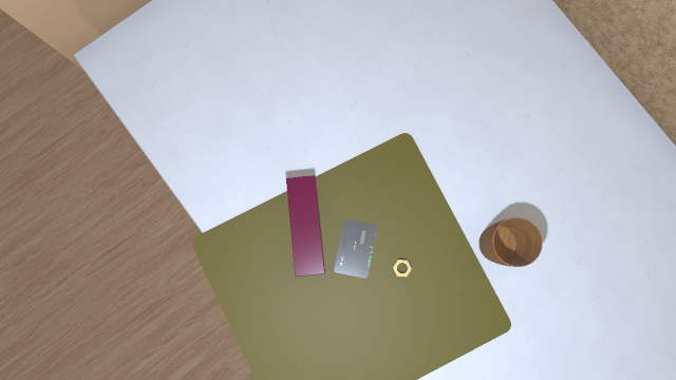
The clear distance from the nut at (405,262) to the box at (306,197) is 4.1 inches.
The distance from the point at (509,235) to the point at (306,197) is 12.9 inches.
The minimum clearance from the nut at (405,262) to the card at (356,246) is 1.4 inches.
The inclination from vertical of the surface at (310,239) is 90 degrees.
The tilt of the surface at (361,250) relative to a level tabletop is 0 degrees.
